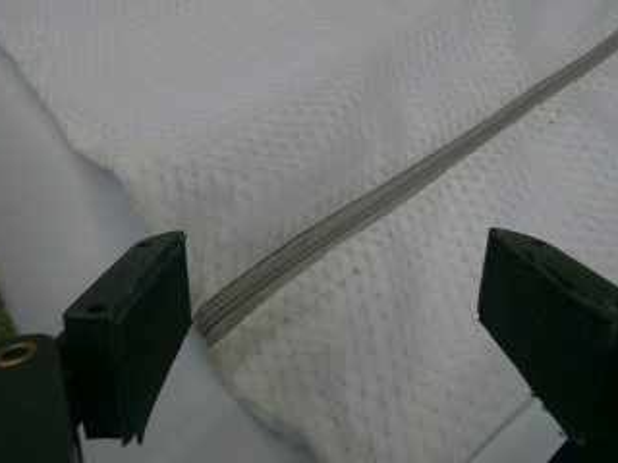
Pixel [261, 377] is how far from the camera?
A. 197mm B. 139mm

B

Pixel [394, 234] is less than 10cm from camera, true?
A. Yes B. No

B

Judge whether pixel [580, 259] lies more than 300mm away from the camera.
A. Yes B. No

B

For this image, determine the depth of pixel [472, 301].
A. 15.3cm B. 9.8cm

A

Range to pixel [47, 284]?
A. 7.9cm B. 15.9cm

B

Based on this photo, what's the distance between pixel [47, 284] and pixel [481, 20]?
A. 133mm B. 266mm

B

